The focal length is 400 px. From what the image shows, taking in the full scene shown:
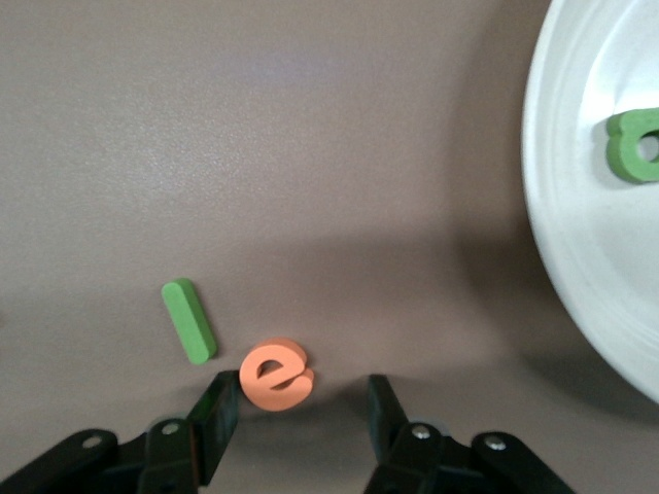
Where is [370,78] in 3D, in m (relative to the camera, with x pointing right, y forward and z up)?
(0.013, 0.141, 0.060)

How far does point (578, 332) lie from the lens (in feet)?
0.484

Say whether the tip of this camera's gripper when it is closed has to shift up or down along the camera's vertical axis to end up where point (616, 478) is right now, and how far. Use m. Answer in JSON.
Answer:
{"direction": "down", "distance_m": 0.029}

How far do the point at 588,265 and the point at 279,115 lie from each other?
0.397 ft

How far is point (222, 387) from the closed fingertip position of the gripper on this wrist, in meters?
0.037

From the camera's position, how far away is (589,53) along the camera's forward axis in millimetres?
131

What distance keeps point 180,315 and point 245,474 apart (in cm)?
7.0

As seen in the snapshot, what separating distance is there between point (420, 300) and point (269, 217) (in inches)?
2.51

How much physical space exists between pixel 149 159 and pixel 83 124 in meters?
0.027

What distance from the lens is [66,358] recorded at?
15.5cm

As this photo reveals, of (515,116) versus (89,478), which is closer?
(89,478)

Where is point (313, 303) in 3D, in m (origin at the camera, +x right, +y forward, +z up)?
(-0.007, 0.150, -0.020)

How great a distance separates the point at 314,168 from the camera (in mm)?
145

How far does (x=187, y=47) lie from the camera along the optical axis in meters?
0.142

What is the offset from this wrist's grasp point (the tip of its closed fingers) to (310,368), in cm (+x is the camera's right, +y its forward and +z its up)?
(0.3, -1.2, 1.4)

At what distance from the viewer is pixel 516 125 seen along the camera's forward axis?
0.461 feet

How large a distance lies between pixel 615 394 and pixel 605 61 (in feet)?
0.395

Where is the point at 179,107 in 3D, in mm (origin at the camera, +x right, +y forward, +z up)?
(-55, 144, 51)

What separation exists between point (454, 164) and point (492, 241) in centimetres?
3.1

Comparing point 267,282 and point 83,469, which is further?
point 267,282

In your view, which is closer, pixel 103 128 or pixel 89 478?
pixel 89 478

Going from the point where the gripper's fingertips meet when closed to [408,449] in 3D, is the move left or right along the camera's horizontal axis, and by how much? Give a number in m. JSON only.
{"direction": "right", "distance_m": 0.031}

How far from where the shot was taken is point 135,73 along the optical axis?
14.3 cm

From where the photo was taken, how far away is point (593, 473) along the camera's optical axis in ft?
0.502

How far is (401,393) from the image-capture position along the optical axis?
0.500 ft
